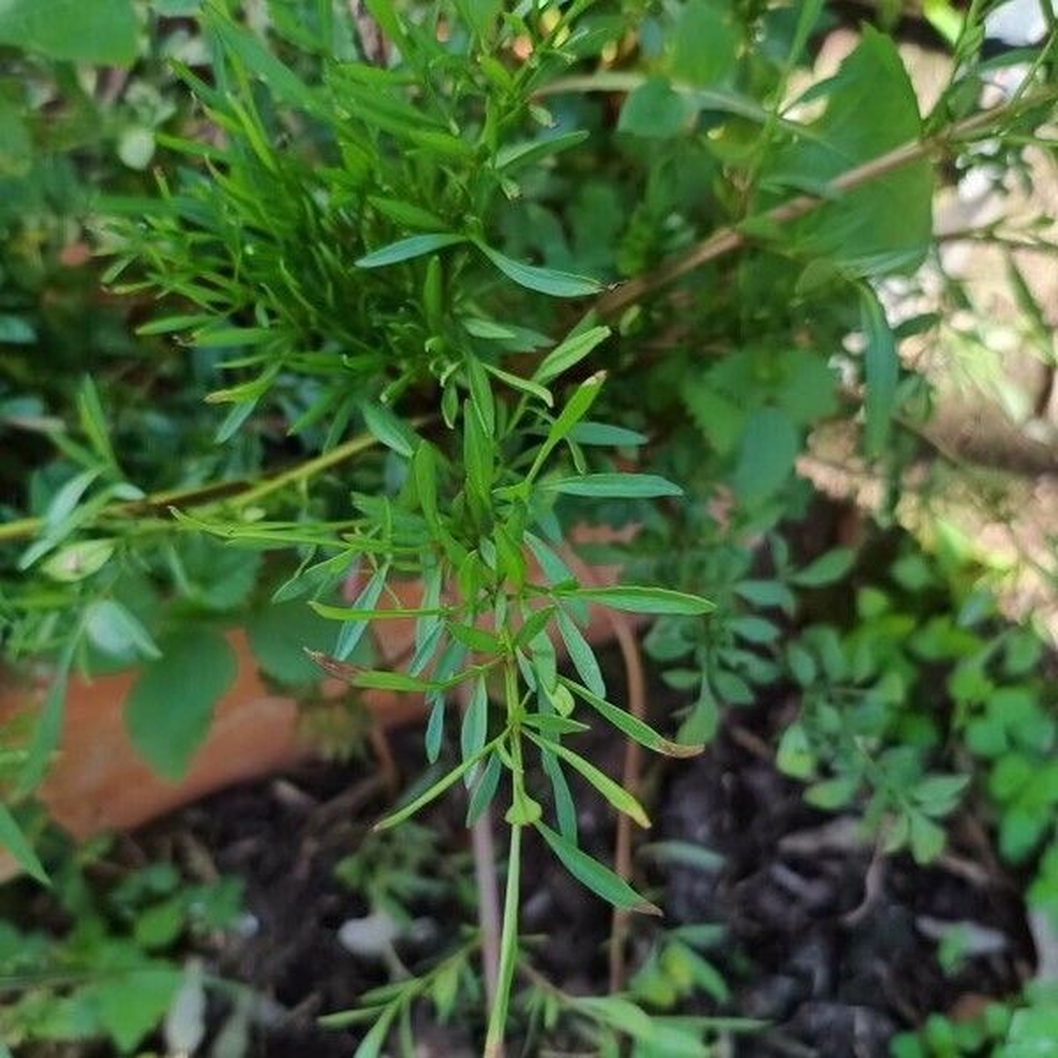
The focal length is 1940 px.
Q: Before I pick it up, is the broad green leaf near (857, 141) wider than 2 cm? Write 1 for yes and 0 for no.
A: 1
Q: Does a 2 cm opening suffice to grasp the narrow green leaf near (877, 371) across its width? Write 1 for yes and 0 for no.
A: 1
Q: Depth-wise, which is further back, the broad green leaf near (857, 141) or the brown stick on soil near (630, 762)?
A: The brown stick on soil
